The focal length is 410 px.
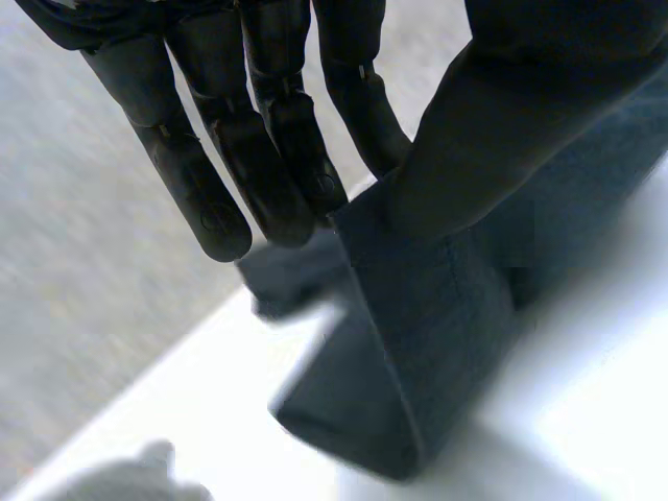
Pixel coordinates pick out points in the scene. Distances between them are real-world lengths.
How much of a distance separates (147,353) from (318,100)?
0.473 metres

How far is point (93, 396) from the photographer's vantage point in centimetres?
56.6

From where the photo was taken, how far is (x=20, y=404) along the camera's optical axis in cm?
53.0

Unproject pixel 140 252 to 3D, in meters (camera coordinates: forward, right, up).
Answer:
(0.579, -0.276, 0.003)

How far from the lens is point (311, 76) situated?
664 millimetres

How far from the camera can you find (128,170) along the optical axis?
1.849 ft

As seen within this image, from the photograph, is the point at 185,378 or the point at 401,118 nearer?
the point at 185,378

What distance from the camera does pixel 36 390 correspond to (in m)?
0.536

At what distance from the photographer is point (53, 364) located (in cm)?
54.3

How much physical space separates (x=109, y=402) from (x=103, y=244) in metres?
0.224

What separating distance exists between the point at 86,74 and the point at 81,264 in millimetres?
250

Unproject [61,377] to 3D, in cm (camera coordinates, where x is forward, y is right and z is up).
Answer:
(54.7, -36.9, -16.6)

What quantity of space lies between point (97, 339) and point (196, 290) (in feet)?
0.480

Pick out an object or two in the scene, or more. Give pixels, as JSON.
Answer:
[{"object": "garment", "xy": [418, 346]}]

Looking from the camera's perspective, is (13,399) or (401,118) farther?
(401,118)

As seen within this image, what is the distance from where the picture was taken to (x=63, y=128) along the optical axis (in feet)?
1.721

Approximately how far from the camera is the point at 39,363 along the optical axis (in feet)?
1.757
